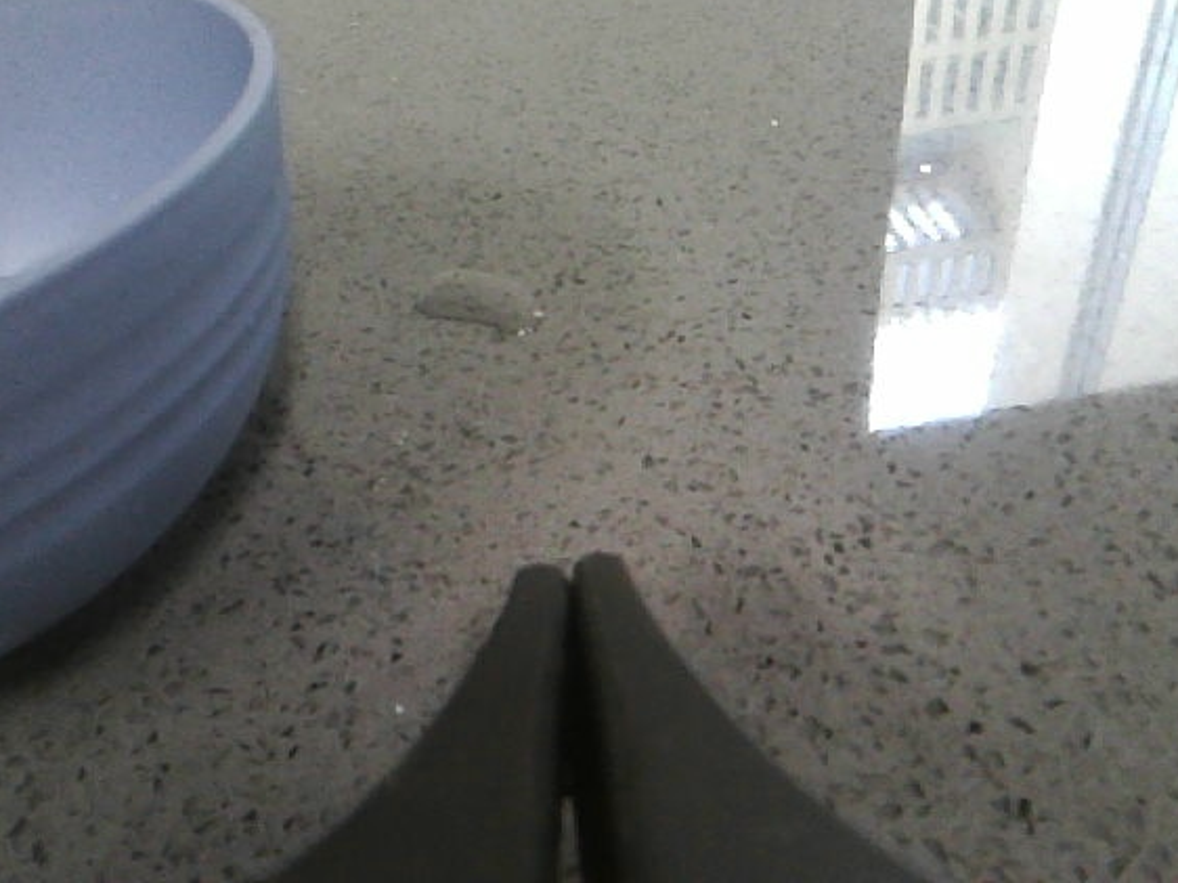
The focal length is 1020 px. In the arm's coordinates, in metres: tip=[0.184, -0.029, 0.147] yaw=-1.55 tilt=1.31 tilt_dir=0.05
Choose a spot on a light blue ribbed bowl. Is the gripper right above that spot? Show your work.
Light blue ribbed bowl: pixel (42, 296)
Going straight down, the gripper lands at: (609, 788)
Gap right in the image ≈ -0.050 m
Gap up in the image ≈ 0.014 m
Image right, in the arm's axes = (cos(yaw), sin(yaw)) = (cos(-1.55), sin(-1.55)) = (0.021, -1.000)
Image up, in the arm's axes = (-sin(yaw), cos(yaw)) = (1.000, 0.021)
Move = gap right × image right + gap up × image up = -0.050 × (0.021, -1.000) + 0.014 × (1.000, 0.021) = (0.013, 0.050) m
New position = tip + move = (0.184, -0.029) + (0.013, 0.050) = (0.197, 0.021) m
Length of the move = √(0.013² + 0.050²) = 0.052 m
Lined up (within 0.02 m)? 0.052 ≥ 0.02, so no
